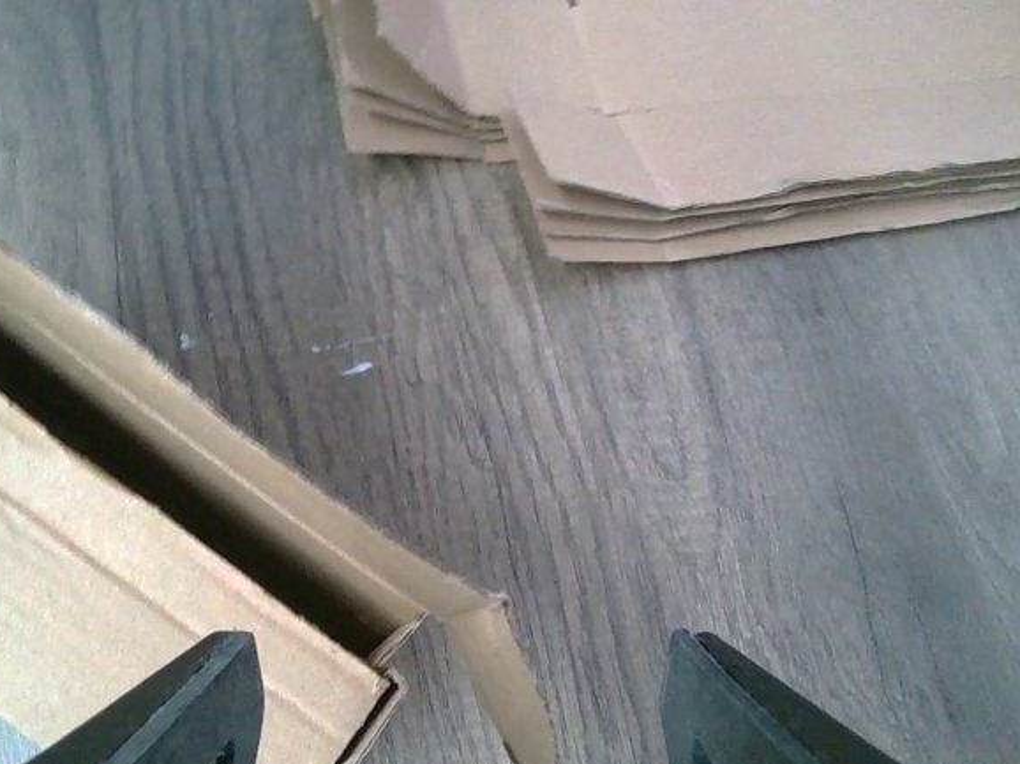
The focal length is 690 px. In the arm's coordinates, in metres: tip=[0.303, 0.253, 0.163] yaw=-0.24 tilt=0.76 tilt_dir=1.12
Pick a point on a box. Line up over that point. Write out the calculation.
Box: pixel (50, 586)
Spot straight below the gripper: (377, 649)
Gap right in the image ≈ -0.075 m
Gap up in the image ≈ 0.013 m
Image right, in the arm's axes = (cos(yaw), sin(yaw)) = (cos(-0.24), sin(-0.24)) = (0.971, -0.238)
Image up, in the arm's axes = (-sin(yaw), cos(yaw)) = (0.238, 0.971)
Move = gap right × image right + gap up × image up = -0.075 × (0.971, -0.238) + 0.013 × (0.238, 0.971) = (-0.070, 0.030) m
Target = tip + move = (0.303, 0.253) + (-0.070, 0.030) = (0.233, 0.283) m
Distance to move = √((-0.070)² + 0.030²) = 0.076 m
Lined up before the move (within 0.02 m)? 0.076 ≥ 0.02, so no
